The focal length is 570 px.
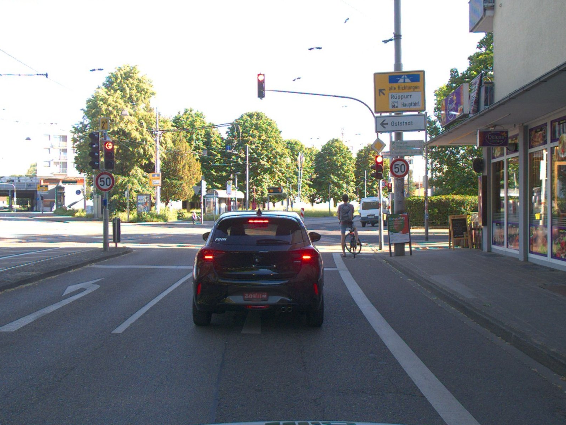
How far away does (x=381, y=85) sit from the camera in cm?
1756

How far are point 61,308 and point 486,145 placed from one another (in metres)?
10.3

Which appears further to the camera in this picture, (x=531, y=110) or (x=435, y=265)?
(x=435, y=265)

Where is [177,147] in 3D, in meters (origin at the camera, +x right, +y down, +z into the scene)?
(-11.75, -6.91, 63.67)

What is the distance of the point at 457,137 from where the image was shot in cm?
1687

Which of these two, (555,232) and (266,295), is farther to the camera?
(555,232)

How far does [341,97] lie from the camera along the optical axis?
68.2 ft

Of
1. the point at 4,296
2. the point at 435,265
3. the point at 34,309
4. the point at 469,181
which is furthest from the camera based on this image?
the point at 469,181

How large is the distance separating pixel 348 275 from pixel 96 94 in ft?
171

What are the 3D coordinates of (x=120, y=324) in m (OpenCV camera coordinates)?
(-2.09, 1.37, 7.35)

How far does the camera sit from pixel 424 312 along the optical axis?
838cm

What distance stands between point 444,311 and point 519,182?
6.82m

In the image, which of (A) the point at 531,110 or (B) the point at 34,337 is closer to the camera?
(B) the point at 34,337

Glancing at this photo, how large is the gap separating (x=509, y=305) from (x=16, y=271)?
381 inches

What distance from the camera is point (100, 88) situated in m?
60.3

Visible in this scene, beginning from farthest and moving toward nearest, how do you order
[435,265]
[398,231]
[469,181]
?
[469,181] > [398,231] > [435,265]

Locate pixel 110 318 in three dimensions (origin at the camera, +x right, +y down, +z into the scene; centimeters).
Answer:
(-234, 137, 774)

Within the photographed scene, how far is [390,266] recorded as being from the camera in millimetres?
14744

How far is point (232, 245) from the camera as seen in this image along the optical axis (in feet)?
23.2

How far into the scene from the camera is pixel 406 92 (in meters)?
17.5

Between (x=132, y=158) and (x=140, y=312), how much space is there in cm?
5312

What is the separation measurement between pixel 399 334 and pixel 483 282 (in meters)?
3.90

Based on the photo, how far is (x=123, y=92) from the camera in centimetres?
5854
